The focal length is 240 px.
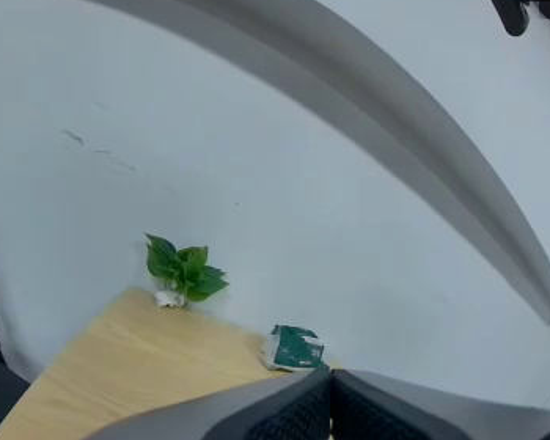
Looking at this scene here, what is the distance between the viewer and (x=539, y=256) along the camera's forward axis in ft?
2.18

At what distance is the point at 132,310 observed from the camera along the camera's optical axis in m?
0.48

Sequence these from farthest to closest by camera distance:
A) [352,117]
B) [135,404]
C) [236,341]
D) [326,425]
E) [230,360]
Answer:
[352,117]
[236,341]
[230,360]
[135,404]
[326,425]

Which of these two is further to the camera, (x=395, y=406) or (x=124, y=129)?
(x=124, y=129)

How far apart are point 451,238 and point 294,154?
63.6cm

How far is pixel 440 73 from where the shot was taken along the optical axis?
0.48 m

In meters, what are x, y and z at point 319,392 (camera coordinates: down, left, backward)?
(0.073, -0.016, -0.083)

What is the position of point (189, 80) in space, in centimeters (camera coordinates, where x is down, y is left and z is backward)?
(-35.9, 23.1, -58.9)

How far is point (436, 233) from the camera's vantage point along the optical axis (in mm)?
697

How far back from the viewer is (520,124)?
54.1 centimetres

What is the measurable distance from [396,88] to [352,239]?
44.0 cm

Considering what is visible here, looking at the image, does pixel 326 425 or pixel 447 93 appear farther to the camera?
pixel 447 93

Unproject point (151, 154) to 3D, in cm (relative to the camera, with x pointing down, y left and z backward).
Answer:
(-16.6, 31.1, -58.8)

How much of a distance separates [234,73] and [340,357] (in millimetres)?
899

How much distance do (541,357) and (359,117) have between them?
229.7 cm

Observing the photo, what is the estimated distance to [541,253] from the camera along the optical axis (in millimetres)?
638

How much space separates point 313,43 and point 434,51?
1.062ft

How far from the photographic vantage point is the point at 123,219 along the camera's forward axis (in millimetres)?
585

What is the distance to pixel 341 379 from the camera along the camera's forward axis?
3.33 inches

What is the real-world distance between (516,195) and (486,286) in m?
0.47

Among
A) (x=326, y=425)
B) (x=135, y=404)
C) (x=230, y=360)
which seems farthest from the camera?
(x=230, y=360)

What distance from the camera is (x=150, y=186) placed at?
59.0 centimetres
